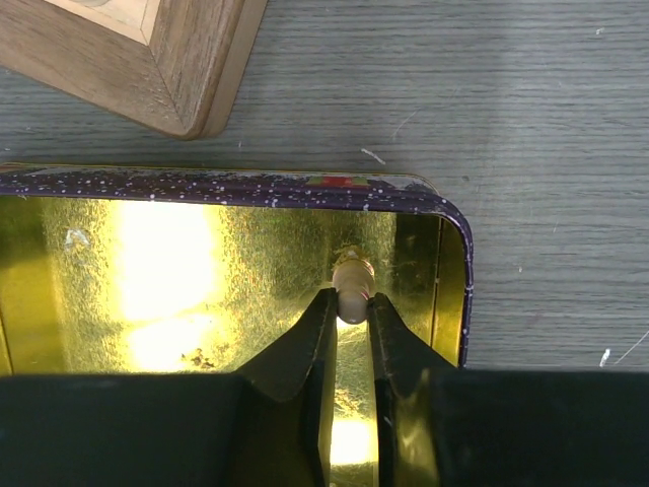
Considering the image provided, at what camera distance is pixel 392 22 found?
0.469 feet

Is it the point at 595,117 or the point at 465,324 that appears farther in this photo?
the point at 595,117

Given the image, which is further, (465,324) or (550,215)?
(550,215)

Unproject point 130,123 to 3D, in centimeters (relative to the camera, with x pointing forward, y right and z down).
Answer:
(16.1, -6.8, -4.2)

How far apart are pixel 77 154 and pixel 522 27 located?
16.1 centimetres

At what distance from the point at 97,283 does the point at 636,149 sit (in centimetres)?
20.5

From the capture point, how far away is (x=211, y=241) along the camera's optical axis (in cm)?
16.7

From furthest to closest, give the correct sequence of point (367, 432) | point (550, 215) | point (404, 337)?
point (367, 432) > point (550, 215) > point (404, 337)

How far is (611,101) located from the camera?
142mm

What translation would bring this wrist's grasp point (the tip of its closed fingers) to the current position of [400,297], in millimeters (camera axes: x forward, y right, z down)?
(17, 20, 1)

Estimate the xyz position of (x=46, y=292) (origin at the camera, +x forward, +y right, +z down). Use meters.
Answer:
(0.178, -0.107, 0.019)

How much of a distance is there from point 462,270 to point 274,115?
0.09m

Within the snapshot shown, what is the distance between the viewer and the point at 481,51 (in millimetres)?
142

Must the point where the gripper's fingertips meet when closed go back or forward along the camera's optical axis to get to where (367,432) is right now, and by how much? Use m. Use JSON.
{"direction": "forward", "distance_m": 0.034}

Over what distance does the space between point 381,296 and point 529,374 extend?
0.330 ft

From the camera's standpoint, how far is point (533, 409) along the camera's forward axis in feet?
0.10

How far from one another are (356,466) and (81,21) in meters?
0.19

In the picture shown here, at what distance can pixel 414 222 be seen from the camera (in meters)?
0.16

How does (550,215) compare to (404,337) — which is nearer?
(404,337)

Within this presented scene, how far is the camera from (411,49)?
0.474ft

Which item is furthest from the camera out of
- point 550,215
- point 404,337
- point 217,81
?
point 550,215

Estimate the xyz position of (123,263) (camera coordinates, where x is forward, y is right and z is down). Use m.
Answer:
(0.172, -0.076, 0.008)

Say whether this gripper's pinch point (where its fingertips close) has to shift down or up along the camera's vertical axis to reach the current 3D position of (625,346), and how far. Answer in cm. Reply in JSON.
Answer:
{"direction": "down", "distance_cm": 2.2}

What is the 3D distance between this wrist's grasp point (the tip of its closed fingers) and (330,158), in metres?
0.05

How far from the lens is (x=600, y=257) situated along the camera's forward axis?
0.16 m

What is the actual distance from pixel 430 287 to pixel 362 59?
85 millimetres

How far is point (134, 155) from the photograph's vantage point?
6.45 inches
